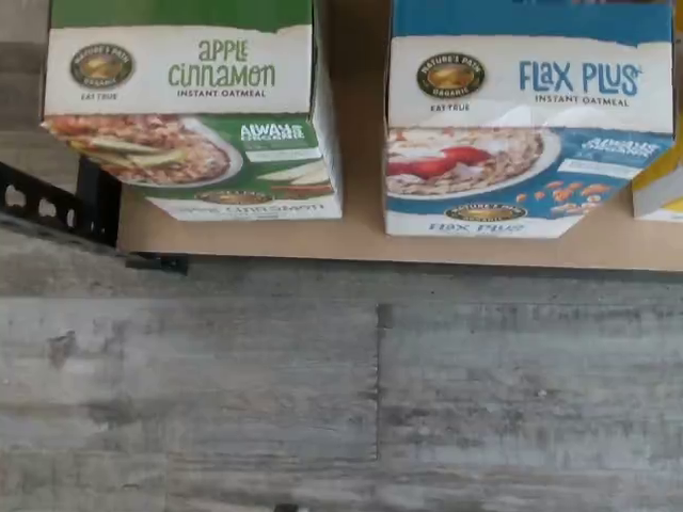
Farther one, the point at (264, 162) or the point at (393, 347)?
point at (393, 347)

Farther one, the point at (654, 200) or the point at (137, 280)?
point at (137, 280)

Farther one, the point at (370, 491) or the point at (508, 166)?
point at (370, 491)

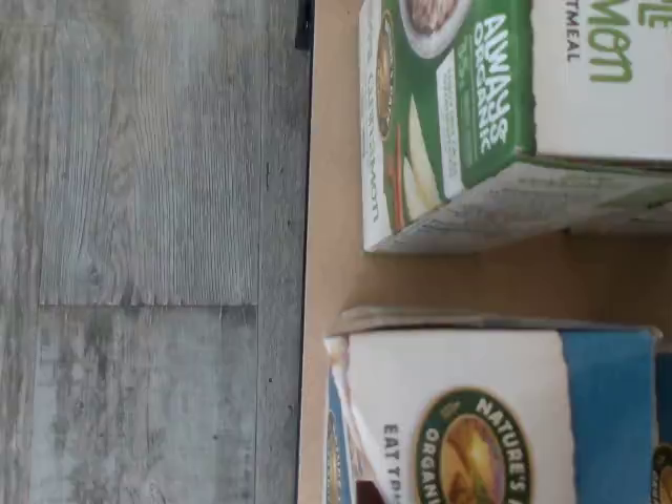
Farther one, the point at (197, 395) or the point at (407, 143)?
point at (197, 395)

